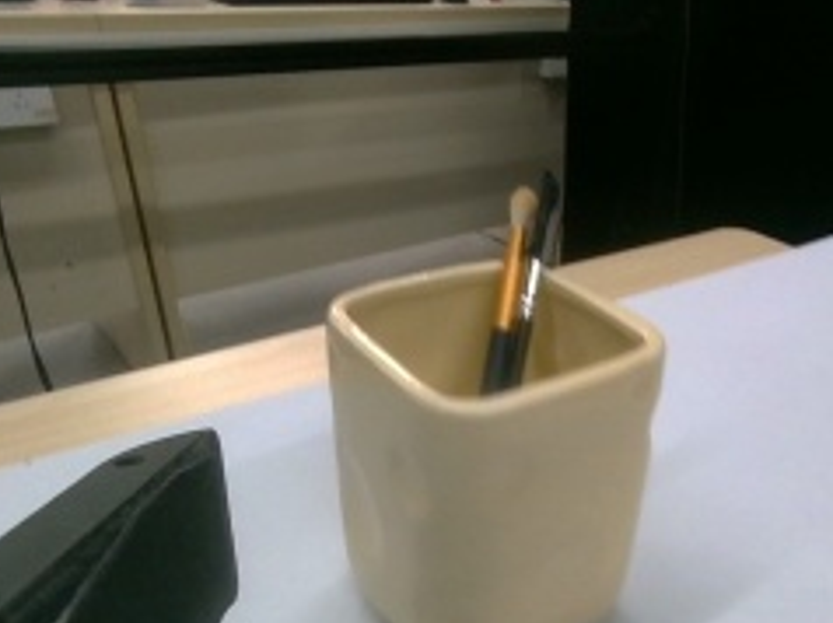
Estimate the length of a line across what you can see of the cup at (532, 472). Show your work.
Physical size ≈ 9.5 cm
Edges: (341, 472), (645, 472)
Apparent size = 645 − 341 = 304 px
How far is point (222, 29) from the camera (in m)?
1.220
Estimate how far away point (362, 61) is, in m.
1.038
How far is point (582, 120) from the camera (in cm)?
136.0
